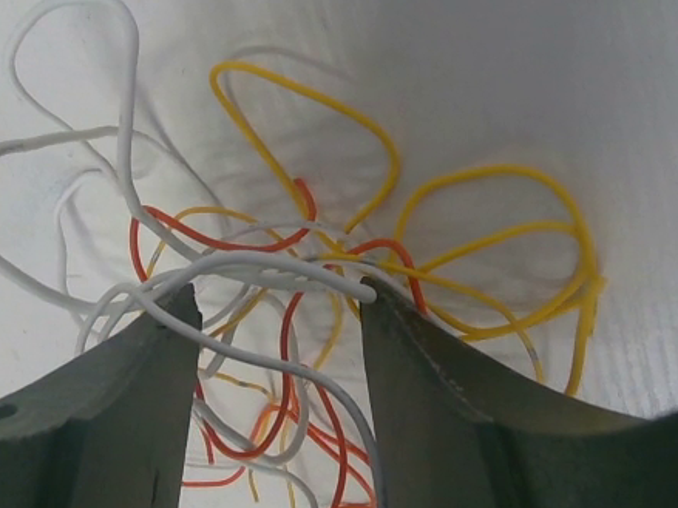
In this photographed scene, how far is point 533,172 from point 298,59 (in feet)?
0.187

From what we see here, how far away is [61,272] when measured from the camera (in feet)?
0.725

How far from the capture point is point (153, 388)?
94mm

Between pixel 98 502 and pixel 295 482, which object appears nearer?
pixel 98 502

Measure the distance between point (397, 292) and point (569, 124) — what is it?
1.91 inches

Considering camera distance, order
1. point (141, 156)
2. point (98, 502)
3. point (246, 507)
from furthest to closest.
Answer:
point (246, 507) > point (141, 156) > point (98, 502)

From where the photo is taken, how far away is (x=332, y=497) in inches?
8.46

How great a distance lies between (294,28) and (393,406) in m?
0.083

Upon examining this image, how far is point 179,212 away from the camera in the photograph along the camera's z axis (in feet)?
0.580

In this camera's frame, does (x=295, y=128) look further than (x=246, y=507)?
No

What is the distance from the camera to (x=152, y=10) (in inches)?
5.72

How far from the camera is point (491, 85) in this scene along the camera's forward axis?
0.398 ft

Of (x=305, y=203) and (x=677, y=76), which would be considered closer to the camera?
(x=677, y=76)

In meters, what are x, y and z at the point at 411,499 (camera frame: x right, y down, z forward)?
(0.011, 0.038, 0.097)

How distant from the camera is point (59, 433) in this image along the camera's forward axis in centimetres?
5.9

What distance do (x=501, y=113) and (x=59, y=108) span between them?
13.2 cm

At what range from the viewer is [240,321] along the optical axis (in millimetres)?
190

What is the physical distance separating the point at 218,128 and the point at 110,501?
0.343 ft

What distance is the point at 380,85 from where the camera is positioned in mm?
131

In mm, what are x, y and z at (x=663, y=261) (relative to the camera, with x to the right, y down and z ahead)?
(64, 1, 125)

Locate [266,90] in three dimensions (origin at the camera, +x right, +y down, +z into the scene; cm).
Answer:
(-1.8, -4.0, 14.3)

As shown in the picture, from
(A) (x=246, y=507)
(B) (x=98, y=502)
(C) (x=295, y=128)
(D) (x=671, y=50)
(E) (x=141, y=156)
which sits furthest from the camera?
(A) (x=246, y=507)

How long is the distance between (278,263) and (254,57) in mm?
50
